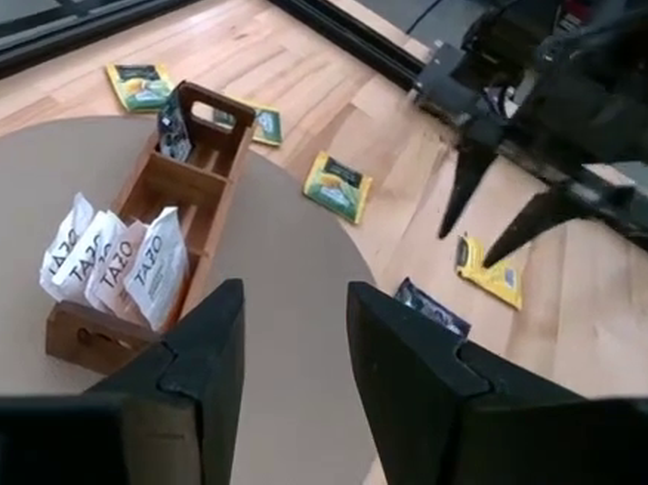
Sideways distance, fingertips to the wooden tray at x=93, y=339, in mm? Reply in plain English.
I'd say 104 mm to the left.
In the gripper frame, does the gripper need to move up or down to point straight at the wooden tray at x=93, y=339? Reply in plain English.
It's down in the gripper's frame.
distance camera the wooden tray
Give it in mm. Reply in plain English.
Around 277 mm.
